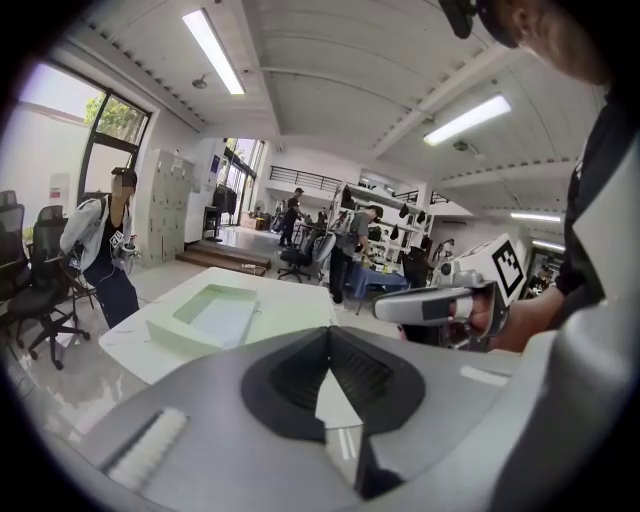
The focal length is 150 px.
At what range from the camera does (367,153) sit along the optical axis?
271.5 centimetres

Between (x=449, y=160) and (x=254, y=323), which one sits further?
(x=449, y=160)

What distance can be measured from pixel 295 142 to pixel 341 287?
9.471ft

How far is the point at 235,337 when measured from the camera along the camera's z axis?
1.160 ft

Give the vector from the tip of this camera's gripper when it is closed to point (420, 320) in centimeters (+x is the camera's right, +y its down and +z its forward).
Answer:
(9.1, 1.3, 2.0)

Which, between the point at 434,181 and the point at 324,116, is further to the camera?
the point at 434,181

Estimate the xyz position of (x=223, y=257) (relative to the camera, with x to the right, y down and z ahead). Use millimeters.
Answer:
(-1920, 43, 2609)

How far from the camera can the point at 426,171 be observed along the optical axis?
277.7cm

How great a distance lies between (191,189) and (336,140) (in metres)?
3.106

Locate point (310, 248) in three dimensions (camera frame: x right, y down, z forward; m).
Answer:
(-0.216, -0.121, 2.658)

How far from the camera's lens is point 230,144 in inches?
149.49

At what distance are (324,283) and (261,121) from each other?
3409 mm

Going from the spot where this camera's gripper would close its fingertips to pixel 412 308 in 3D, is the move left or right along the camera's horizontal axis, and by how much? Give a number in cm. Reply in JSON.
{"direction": "right", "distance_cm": 8.2}

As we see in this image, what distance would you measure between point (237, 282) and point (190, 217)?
2.893 meters

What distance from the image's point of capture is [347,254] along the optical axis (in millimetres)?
1959

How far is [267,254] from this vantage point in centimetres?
322.8

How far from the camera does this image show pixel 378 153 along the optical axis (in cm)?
247.2

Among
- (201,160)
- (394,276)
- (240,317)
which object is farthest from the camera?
(201,160)

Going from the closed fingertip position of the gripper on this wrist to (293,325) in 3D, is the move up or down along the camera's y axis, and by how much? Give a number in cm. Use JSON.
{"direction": "down", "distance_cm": 19.2}

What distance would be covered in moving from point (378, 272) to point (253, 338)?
1.795m

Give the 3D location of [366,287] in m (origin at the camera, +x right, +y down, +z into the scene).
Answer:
(0.575, 0.424, 1.909)

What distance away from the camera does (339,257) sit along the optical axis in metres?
1.993

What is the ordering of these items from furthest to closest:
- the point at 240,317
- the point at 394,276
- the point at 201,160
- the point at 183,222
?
the point at 201,160
the point at 183,222
the point at 394,276
the point at 240,317

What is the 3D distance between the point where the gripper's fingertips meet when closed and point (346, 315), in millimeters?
2030

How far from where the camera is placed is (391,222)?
102.11 inches

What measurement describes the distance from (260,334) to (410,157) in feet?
11.925
